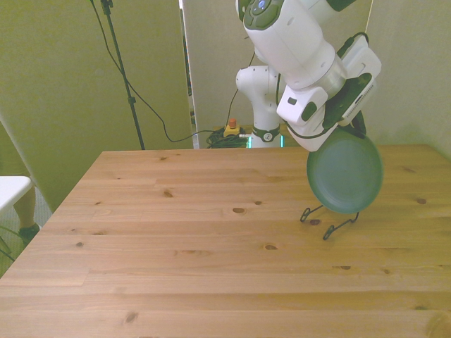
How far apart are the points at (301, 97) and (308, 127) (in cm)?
5.9
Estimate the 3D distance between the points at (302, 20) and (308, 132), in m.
0.19
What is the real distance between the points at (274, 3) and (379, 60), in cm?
24.1
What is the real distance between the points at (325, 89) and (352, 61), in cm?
8.2
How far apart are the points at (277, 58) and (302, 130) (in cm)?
13.3
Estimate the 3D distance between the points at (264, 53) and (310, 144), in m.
0.19
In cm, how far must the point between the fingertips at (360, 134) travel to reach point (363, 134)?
1.4
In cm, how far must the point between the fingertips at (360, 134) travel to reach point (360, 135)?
1.9
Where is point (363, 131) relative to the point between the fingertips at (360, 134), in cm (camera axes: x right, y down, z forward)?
-0.2, -0.5, -1.8
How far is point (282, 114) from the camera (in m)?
0.48
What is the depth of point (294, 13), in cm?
35.8
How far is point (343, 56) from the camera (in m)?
0.47
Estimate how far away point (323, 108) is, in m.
0.48
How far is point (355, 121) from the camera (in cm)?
53.9
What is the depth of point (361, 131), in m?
0.56
